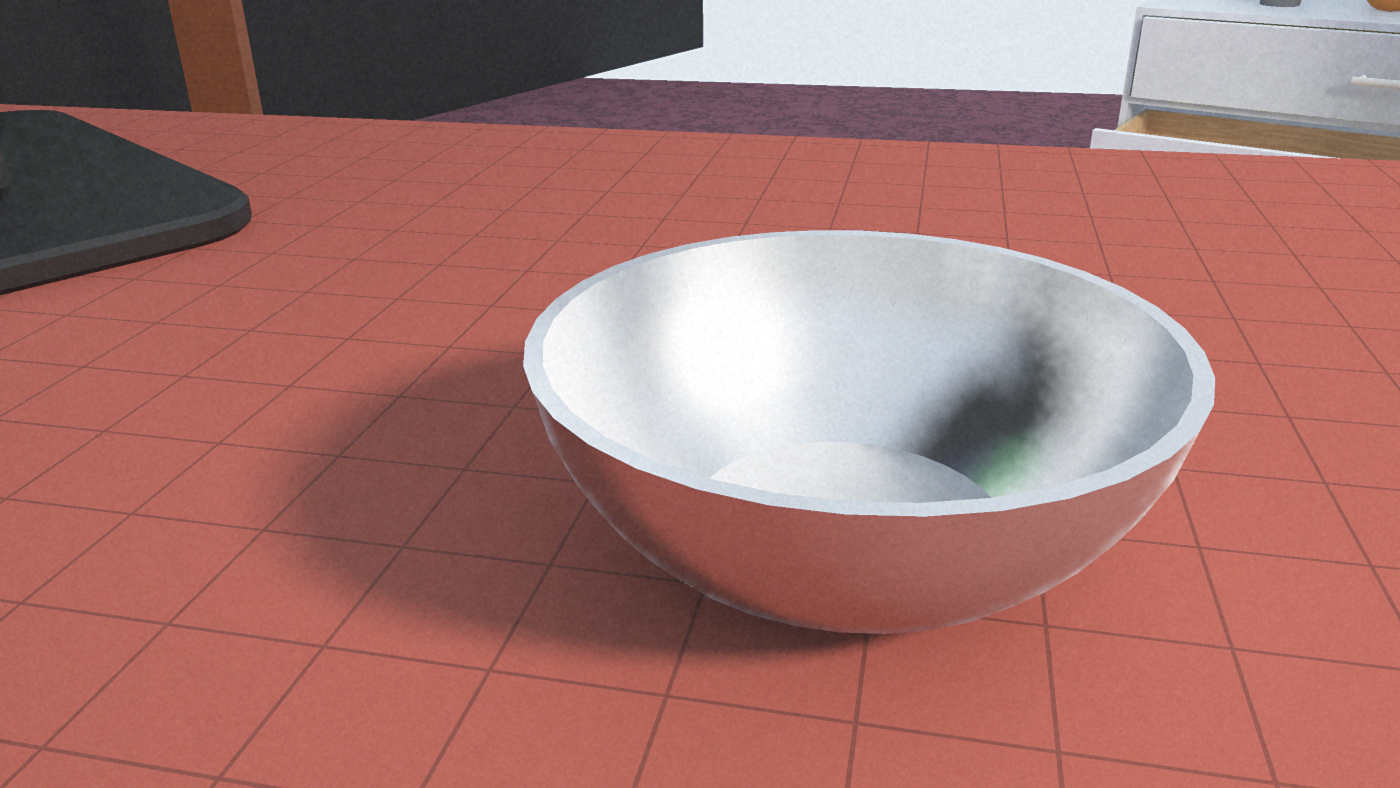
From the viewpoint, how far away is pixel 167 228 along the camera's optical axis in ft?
1.105

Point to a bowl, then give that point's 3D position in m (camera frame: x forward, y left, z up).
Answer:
(865,419), at (0.222, -0.034, -0.005)

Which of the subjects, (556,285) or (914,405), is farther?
(556,285)

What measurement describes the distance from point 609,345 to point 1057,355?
3.30 inches

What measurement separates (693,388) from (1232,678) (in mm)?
106

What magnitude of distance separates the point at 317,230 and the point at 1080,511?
11.45 inches

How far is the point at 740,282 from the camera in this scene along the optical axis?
22.5 centimetres

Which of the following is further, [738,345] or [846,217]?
[846,217]

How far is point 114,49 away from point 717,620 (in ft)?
11.577

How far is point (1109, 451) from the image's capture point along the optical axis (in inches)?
7.29

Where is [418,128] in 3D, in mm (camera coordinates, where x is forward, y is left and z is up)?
(489, 125, 118)

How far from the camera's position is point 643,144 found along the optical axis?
1.504 feet

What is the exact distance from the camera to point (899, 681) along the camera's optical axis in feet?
0.540

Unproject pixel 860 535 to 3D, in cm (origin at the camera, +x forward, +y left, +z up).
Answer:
(13.4, -2.0, -1.7)

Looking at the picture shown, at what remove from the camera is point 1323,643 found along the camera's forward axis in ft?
0.562

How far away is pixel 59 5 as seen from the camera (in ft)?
9.745

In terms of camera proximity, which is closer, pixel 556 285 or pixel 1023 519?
pixel 1023 519

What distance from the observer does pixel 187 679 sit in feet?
0.547
